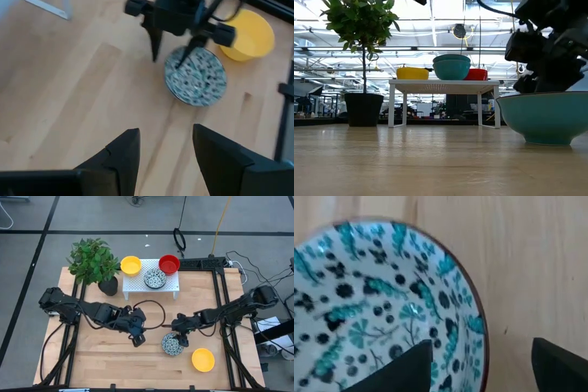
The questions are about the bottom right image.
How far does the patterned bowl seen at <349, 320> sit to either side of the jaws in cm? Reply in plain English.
7.4 centimetres left, more or less.
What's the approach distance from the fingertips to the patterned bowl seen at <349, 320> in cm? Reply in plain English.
3.7 centimetres ahead.
